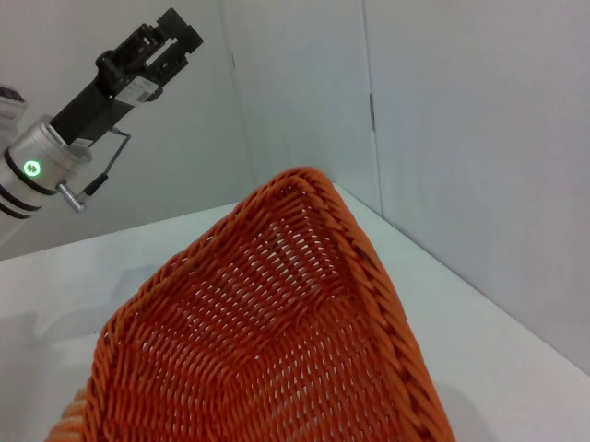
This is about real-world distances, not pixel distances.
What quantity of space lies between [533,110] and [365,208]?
0.410 metres

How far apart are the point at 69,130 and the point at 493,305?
0.432 metres

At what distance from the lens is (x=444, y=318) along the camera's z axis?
1.850ft

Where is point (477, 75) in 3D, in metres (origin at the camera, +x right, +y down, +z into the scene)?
(0.149, -0.124, 0.476)

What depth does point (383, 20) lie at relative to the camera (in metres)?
0.601

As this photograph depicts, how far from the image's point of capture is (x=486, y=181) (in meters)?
0.510

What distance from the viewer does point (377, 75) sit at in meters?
0.648

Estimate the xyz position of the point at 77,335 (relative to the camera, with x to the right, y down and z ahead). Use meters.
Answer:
(-0.246, 0.125, 0.619)

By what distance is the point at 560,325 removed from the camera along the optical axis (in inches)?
18.49

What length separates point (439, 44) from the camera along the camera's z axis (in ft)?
1.688

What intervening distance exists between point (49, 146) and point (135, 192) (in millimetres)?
777

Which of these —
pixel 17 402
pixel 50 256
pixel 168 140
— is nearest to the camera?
pixel 17 402

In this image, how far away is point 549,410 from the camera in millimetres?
436

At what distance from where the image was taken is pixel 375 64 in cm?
64.6

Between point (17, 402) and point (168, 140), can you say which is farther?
point (168, 140)

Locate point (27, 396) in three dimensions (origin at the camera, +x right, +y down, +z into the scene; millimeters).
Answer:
(-261, 166, 536)

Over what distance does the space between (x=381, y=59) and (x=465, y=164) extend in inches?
6.86

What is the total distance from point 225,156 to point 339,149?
0.499m

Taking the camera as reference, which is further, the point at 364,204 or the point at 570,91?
the point at 364,204

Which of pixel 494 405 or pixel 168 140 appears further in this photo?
pixel 168 140

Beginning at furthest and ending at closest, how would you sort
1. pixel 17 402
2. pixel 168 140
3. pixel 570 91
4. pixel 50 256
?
1. pixel 168 140
2. pixel 50 256
3. pixel 17 402
4. pixel 570 91

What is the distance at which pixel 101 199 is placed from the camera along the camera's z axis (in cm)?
123.0

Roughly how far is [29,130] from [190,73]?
2.383 feet
